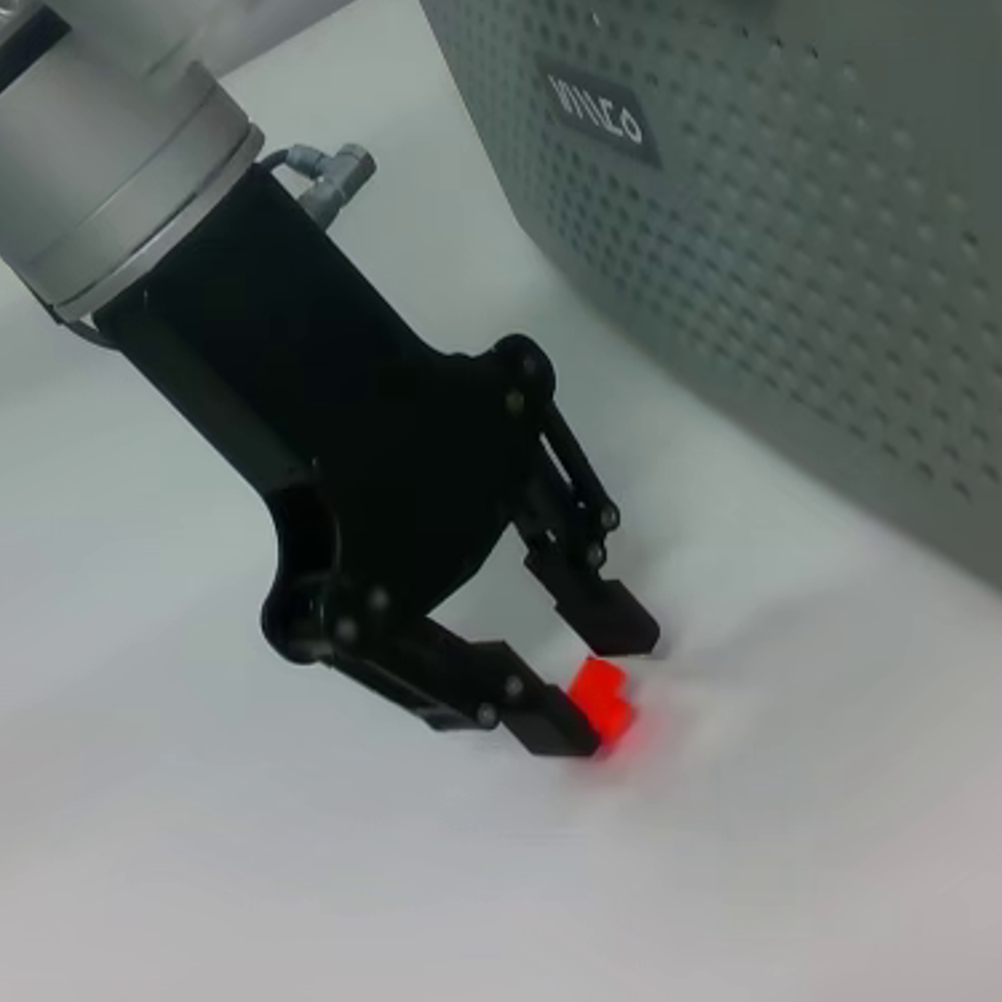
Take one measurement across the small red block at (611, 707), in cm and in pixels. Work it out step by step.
Actual size ≈ 1.7 cm
Edge pixels: (585, 668), (627, 730)
Size in pixels = √((627 - 585)² + (730 - 668)²) = 75 px
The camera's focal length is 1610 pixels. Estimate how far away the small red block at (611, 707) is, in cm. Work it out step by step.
Distance = focal length · actual size / size in pixels = 1610 · 1.7 / 75 = 36.5 cm
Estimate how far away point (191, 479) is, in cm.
53.4
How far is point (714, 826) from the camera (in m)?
0.347
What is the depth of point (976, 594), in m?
0.365
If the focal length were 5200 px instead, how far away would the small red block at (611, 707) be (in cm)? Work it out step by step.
Distance = focal length · actual size / size in pixels = 5200 · 1.7 / 75 = 117.9 cm
